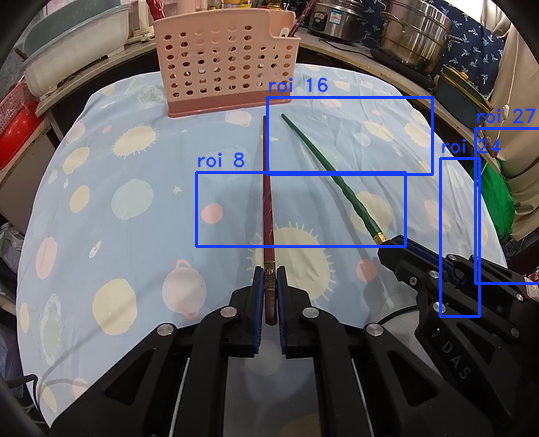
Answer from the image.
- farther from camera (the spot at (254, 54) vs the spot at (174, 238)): spot at (254, 54)
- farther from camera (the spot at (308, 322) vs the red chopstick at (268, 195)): red chopstick at (268, 195)
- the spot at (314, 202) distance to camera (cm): 19
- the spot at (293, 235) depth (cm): 17
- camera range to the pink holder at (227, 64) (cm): 20
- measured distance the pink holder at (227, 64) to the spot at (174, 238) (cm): 21
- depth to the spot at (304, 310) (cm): 8
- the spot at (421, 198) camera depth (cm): 20
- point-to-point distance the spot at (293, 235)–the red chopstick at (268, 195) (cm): 4
